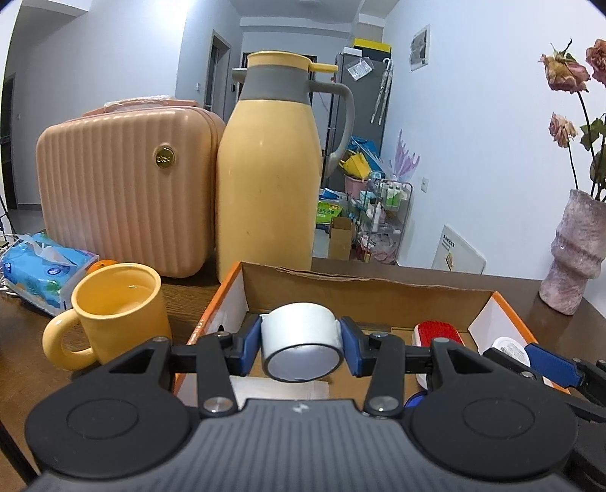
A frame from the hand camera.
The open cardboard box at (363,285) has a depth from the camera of 31 centimetres.
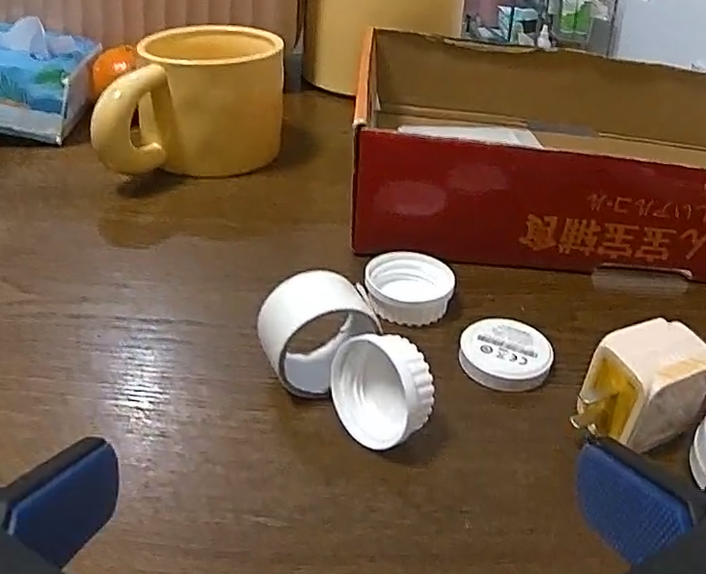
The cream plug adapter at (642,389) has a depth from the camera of 24 centimetres.
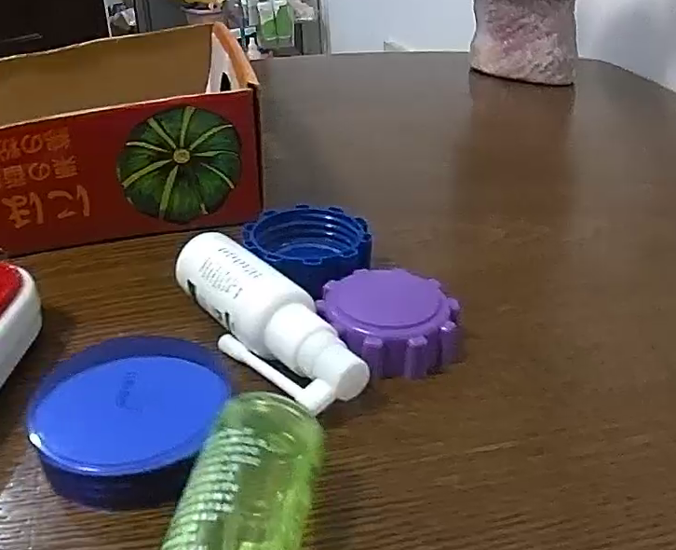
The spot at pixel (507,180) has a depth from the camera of 40 centimetres.
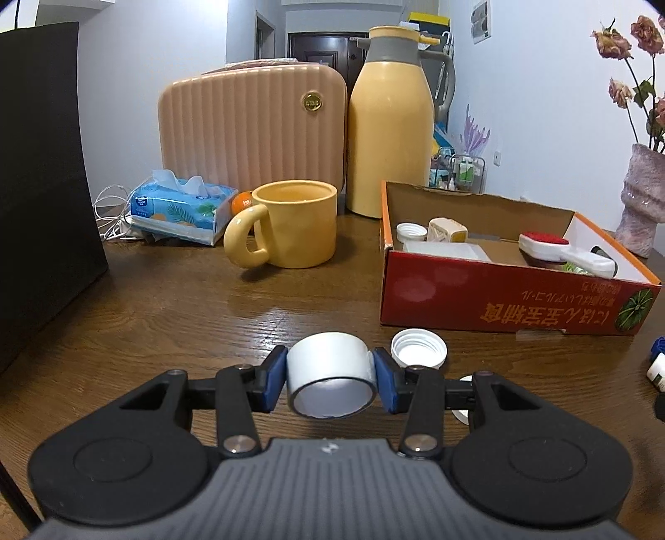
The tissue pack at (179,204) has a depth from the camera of 35 centimetres.
